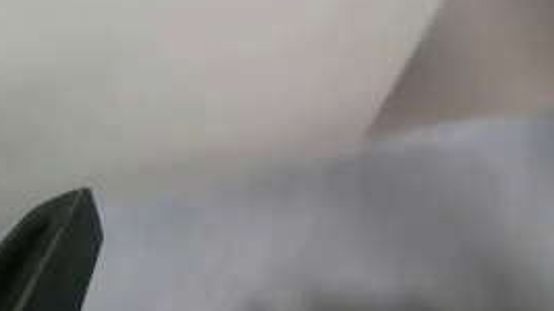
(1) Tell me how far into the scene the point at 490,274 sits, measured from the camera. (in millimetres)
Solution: 777 mm.
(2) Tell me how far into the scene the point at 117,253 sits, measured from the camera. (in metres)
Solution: 0.740 m.
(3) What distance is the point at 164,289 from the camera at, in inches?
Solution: 29.0 in.
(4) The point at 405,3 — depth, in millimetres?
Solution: 367 mm.
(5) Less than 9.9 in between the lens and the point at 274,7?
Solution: No.
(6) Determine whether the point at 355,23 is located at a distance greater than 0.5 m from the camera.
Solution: No.
